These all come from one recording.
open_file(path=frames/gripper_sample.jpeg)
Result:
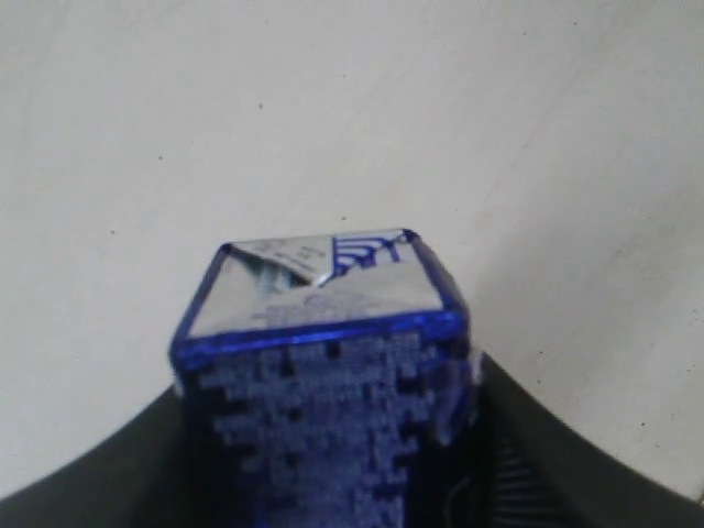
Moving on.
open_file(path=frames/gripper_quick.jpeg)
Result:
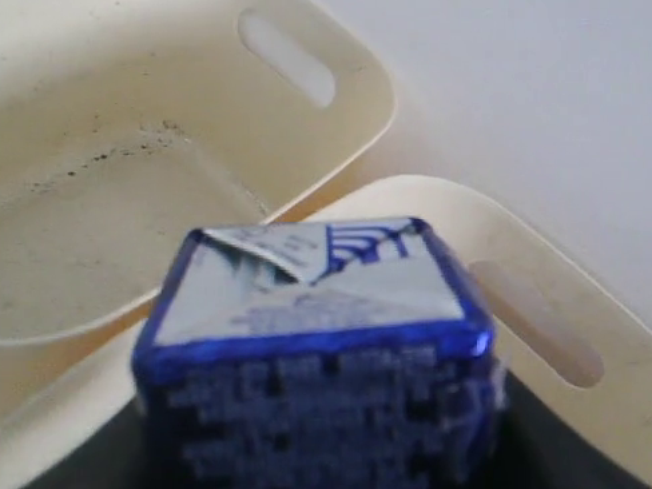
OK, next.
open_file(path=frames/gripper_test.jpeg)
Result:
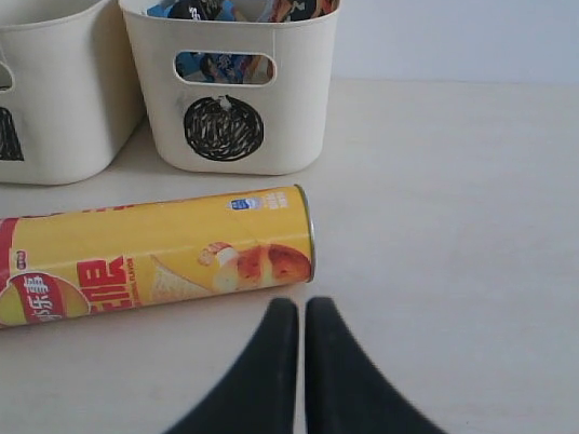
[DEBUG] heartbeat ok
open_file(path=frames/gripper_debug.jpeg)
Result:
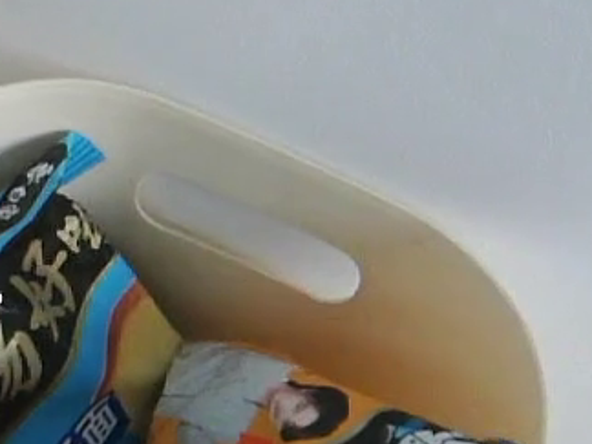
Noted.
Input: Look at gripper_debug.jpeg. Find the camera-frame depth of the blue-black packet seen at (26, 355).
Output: about 0.229 m
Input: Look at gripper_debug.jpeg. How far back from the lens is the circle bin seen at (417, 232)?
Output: about 0.249 m
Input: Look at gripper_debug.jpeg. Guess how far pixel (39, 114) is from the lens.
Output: about 0.245 m
